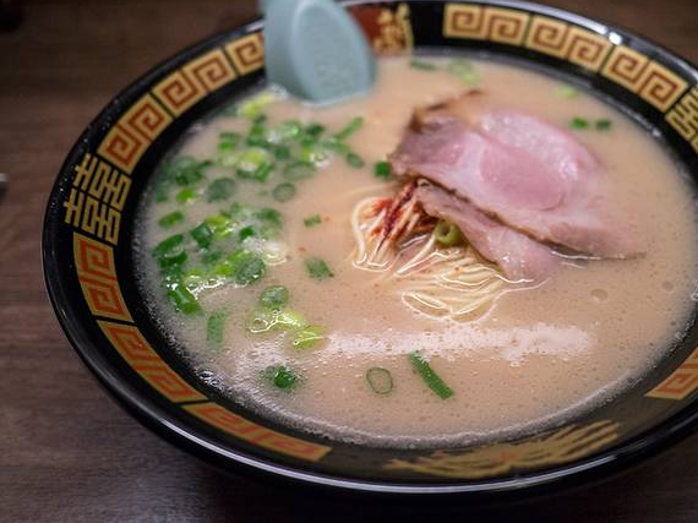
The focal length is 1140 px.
[request] Depth comparison between the chashu pork slice at pixel (x=516, y=174) and the bowl rim at pixel (x=330, y=481): which is farther?
[reply] the chashu pork slice
[request] Judging from the image, how far is the chashu pork slice at pixel (x=516, y=174) from the bowl rim at pixel (x=330, y=481), in centimeters?
[reply] 13.7 cm
[request] longest dimension the chashu pork slice at pixel (x=516, y=174)
Answer in centimeters.
[reply] 8.4 cm
